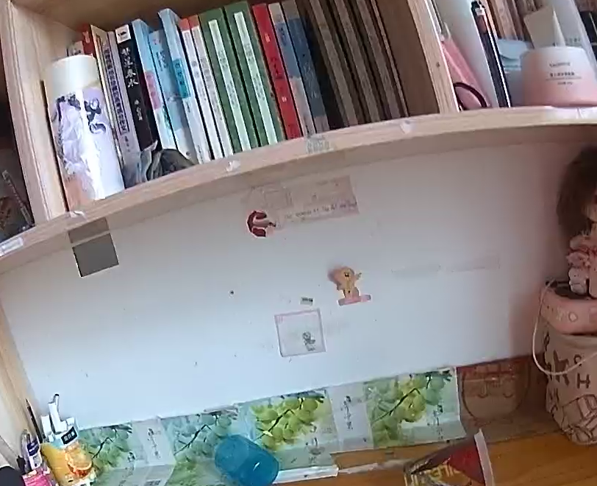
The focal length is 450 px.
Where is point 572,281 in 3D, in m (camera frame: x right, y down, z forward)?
(0.409, 0.031, 0.595)

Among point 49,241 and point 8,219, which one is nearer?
point 49,241

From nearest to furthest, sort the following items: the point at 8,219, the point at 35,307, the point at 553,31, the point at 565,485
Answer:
the point at 553,31 → the point at 565,485 → the point at 8,219 → the point at 35,307

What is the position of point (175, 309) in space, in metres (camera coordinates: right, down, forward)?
(-0.201, 0.104, 0.718)

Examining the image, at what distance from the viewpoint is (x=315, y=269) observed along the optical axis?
69.1 centimetres

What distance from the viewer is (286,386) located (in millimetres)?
714

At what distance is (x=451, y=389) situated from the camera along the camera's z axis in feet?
2.250

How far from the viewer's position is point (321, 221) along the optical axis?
0.683m

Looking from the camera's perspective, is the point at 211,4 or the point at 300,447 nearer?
the point at 211,4

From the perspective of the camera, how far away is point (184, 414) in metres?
0.736

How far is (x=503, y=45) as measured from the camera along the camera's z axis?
1.493 feet

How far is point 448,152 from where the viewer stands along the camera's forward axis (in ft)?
2.145

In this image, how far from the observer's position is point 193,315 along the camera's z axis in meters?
0.717

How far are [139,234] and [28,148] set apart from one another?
0.325 meters

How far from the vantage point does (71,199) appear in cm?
42.7

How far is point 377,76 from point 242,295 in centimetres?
38.8

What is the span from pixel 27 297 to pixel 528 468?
2.929ft

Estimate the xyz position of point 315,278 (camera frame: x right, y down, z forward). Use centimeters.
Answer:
(2.6, 5.4, 69.3)

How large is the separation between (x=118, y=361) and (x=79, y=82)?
0.504 metres

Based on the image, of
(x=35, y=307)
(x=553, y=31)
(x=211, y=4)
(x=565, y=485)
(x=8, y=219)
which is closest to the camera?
(x=553, y=31)

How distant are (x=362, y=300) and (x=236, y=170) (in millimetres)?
372

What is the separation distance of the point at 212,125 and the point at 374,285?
338 millimetres
